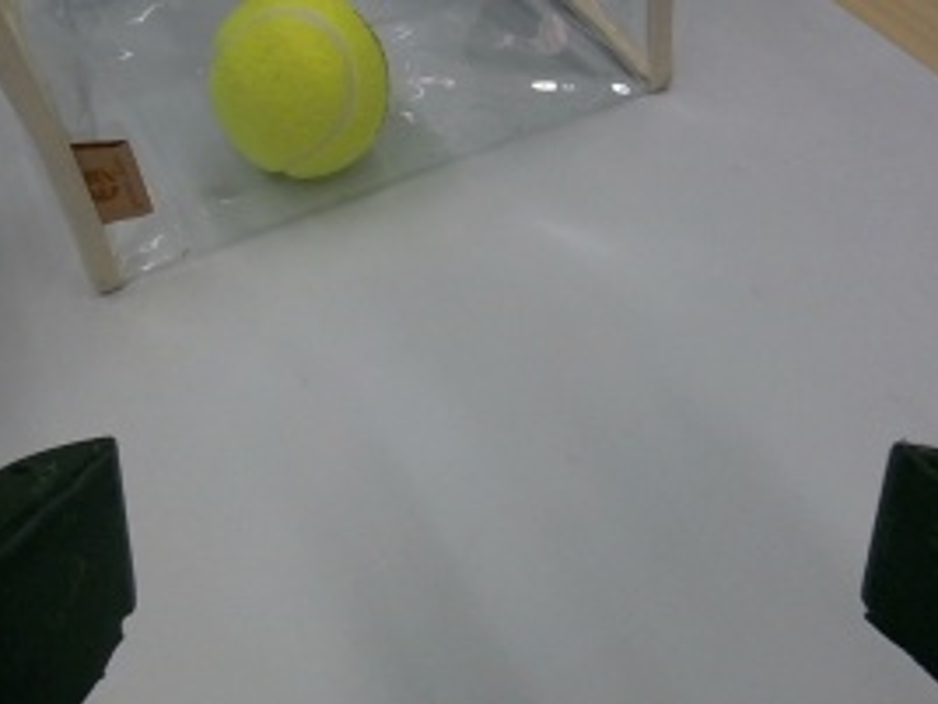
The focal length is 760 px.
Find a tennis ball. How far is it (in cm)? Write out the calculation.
Position in the image: (295, 78)
Edges: (211, 89), (386, 89)
Size in the image = 386 - 211 = 175 px
Physical size ~ 6.2 cm
Depth = focal length * physical size / size in the image = 760 * 6.2 / 175 = 26.9 cm
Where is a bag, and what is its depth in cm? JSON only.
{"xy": [502, 64], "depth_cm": 34.2}
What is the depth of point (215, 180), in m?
0.309
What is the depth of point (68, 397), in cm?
25.7
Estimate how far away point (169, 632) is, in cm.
21.2
